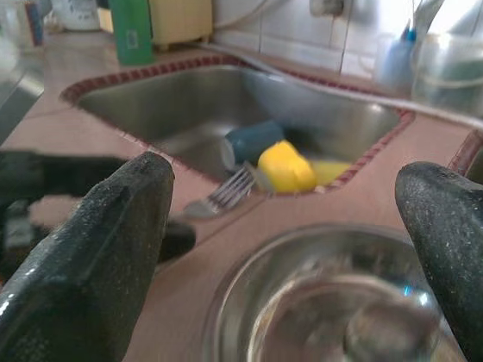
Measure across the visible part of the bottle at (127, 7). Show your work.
True span ≈ 5.8 cm
Opposite edges: (110, 9), (148, 5)
Span in pixels = √((148 − 110)² + (9 − 5)²) = 38 px
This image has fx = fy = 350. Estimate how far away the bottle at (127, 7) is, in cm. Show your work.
Distance from the camera = focal length × true span ÷ span in pixels = 350 × 5.8 ÷ 38 = 53.4 cm
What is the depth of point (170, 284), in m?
0.194
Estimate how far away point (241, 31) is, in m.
0.732
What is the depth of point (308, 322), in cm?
17.5
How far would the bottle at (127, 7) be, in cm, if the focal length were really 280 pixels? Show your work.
Distance from the camera = focal length × true span ÷ span in pixels = 280 × 5.8 ÷ 38 = 42.7 cm
